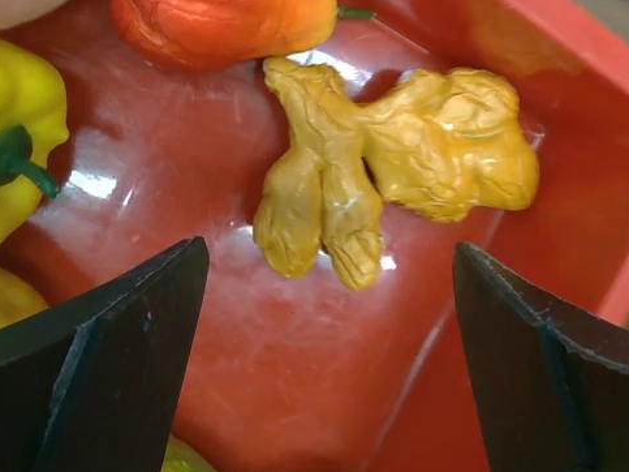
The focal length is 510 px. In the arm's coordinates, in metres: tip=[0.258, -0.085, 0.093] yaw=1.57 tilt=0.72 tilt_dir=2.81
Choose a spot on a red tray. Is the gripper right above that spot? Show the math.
Red tray: pixel (608, 114)
Where the gripper would land: (295, 210)
Error right in the picture ≈ 0.118 m
Error up in the picture ≈ 0.038 m
Picture right, in the arm's axes = (cos(yaw), sin(yaw)) = (cos(1.57), sin(1.57)) = (0.001, 1.000)
Picture up, in the arm's axes = (-sin(yaw), cos(yaw)) = (-1.000, 0.001)
Move = error right × picture right + error up × picture up = 0.118 × (0.001, 1.000) + 0.038 × (-1.000, 0.001) = (-0.038, 0.118) m
New position = tip + move = (0.258, -0.085) + (-0.038, 0.118) = (0.220, 0.033) m
Length of the move = √((-0.038)² + 0.118²) = 0.124 m
Lined up (within 0.02 m)? 0.124 ≥ 0.02, so no
